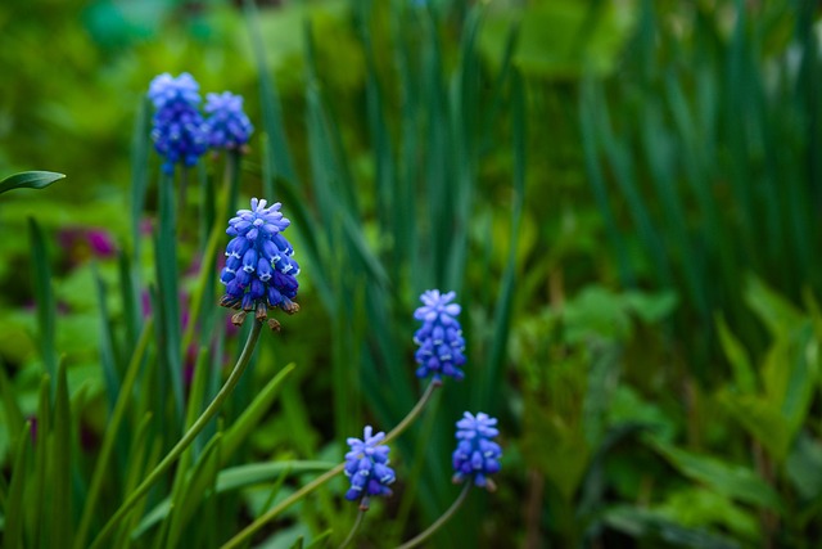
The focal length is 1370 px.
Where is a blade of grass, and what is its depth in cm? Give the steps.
Location: (509, 274)
Edge pixels: (493, 410), (516, 71)
Apparent span = sqrt((516 - 493)**2 + (410 - 71)**2) = 340 px
Real span ~ 16.2 cm
Depth = focal length * real span / apparent span = 1370 * 16.2 / 340 = 65.3 cm
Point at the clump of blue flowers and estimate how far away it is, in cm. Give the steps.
Location: (260, 264)
Edge pixels: (258, 199), (260, 319)
Apparent span = sqrt((260 - 258)**2 + (319 - 199)**2) = 120 px
Real span ~ 3.9 cm
Depth = focal length * real span / apparent span = 1370 * 3.9 / 120 = 44.5 cm
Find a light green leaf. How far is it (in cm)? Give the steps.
Location: (721, 476)
Edge pixels: (649, 440), (782, 504)
Apparent span = sqrt((782 - 649)**2 + (504 - 440)**2) = 148 px
Real span ~ 7.0 cm
Depth = focal length * real span / apparent span = 1370 * 7.0 / 148 = 64.8 cm
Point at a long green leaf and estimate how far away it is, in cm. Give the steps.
Location: (238, 484)
Edge pixels: (132, 532), (335, 463)
Apparent span = sqrt((335 - 132)**2 + (532 - 463)**2) = 214 px
Real span ~ 9.0 cm
Depth = focal length * real span / apparent span = 1370 * 9.0 / 214 = 57.6 cm
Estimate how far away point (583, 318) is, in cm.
78.7
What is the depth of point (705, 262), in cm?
81.2
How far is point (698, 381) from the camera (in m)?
0.79
